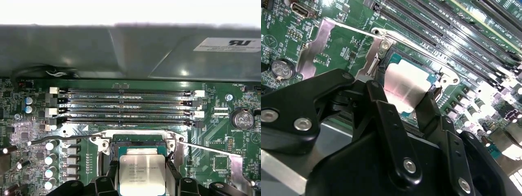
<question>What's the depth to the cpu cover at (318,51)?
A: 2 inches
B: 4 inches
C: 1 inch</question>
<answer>B</answer>
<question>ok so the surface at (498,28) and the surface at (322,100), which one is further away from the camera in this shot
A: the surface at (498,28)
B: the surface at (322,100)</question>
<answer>A</answer>
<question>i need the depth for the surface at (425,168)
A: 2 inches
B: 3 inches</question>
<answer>B</answer>
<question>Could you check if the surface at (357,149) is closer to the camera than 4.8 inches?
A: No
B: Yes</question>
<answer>B</answer>
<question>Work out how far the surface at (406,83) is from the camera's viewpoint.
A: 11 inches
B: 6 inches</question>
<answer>B</answer>
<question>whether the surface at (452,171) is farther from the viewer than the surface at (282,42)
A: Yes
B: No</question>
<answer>B</answer>
